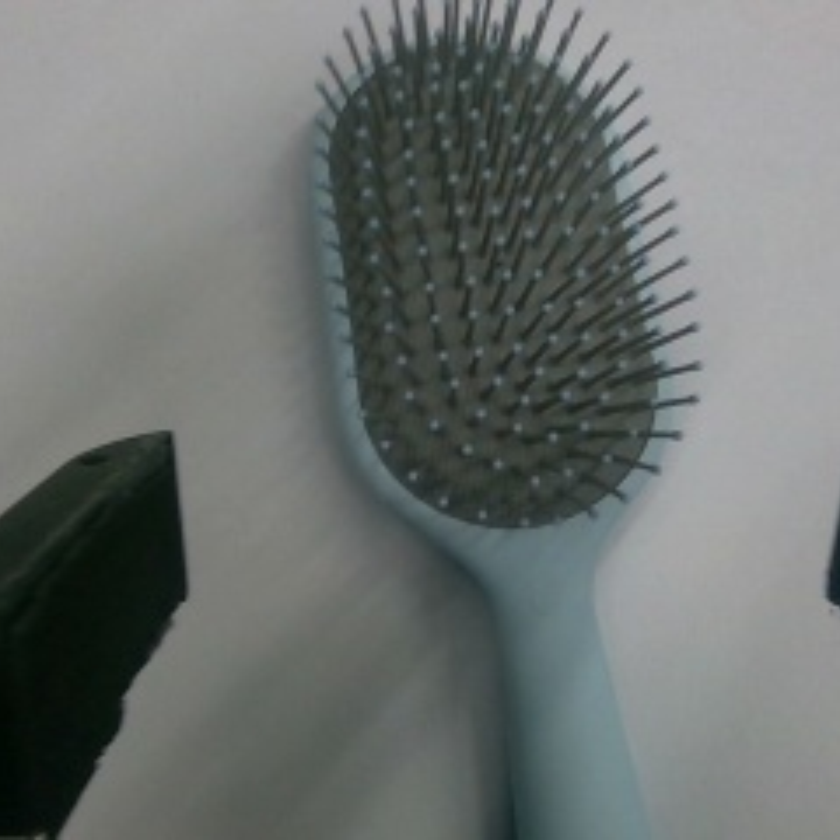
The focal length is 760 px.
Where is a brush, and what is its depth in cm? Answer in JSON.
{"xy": [509, 327], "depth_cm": 15.4}
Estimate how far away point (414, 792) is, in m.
0.161
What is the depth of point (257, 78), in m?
0.188
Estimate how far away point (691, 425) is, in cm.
17.9
